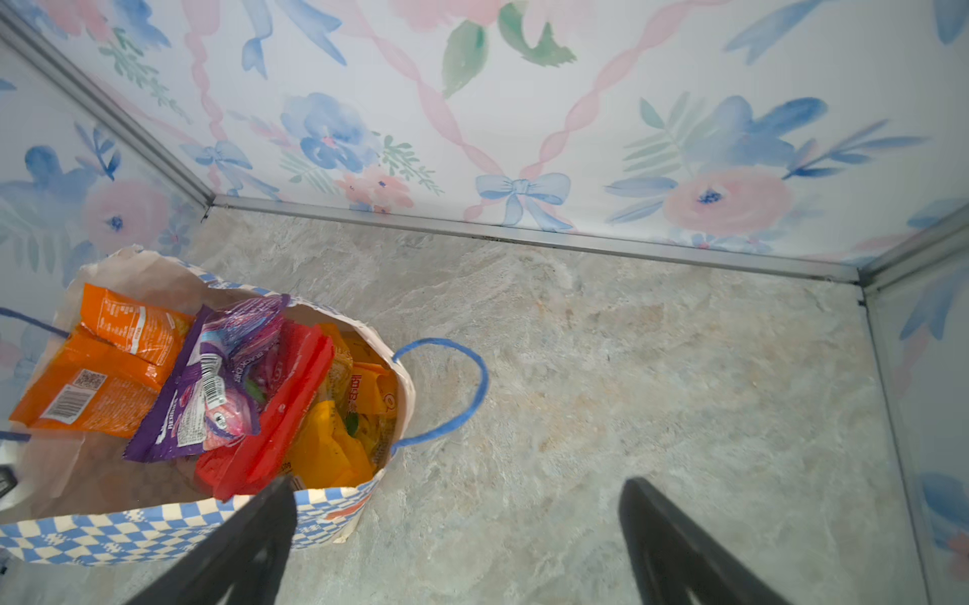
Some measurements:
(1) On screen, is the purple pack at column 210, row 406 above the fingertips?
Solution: Yes
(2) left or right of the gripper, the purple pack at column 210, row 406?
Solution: Left
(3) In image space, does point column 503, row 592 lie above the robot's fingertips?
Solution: No
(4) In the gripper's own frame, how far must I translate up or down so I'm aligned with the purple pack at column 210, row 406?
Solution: 7.2 centimetres down
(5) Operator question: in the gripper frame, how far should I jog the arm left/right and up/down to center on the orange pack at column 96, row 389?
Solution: 29.8 centimetres left; 9.3 centimetres down
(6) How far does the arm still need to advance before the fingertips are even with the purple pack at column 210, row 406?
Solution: About 11.1 centimetres
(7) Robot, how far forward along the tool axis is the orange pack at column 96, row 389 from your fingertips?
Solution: About 15.0 centimetres
